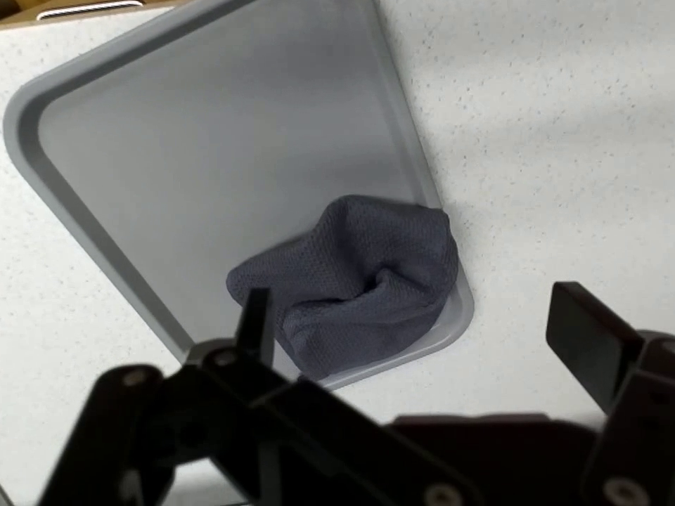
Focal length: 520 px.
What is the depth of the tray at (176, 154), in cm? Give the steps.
Real size ≈ 29.7 cm
Opposite edges: (74, 236), (397, 74)
Apparent size = √((397 − 74)² + (236 − 74)²) = 361 px
Depth = focal length × real size / apparent size = 520 × 29.7 / 361 = 42.8 cm
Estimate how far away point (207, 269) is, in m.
0.488
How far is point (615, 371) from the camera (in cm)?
12.8
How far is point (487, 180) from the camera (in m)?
0.464
